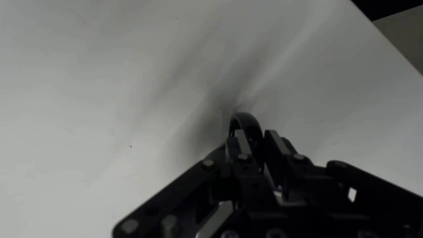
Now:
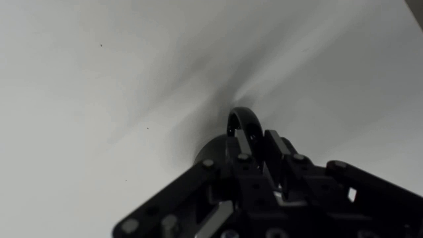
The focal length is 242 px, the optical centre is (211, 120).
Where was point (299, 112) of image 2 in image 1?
hidden
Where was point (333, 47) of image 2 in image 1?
[349, 114]
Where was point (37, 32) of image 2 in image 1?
[71, 145]
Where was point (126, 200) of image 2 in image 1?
out of view
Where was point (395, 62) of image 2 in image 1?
[411, 117]
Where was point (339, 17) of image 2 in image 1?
[350, 86]
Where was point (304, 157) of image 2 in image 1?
on the gripper
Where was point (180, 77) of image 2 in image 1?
hidden
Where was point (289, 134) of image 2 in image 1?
hidden
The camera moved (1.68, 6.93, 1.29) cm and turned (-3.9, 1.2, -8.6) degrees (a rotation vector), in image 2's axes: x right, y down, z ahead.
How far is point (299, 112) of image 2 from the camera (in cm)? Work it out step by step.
Match in image 1: hidden, so can't triangulate
Depth by eye ≈ 25.5 cm
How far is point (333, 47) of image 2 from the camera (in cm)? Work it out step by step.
Match in image 1: (349, 114)
Lens distortion: small
Corrected for the turn = (349, 114) rotated by (3.9, -1.2, 8.6) degrees = (343, 118)
Shift in y = 118 - 47 = 71 px
Pixels from centre = 118 - 120 = -2 px
Depth = (focal length × move down - pixels from centre × move ahead) / shift = (242 × 6.93 - (-2) × 1.29) / 71 = (1677.06 - (-2.58)) / 71 = 1679.64 / 71 = 23.7 cm
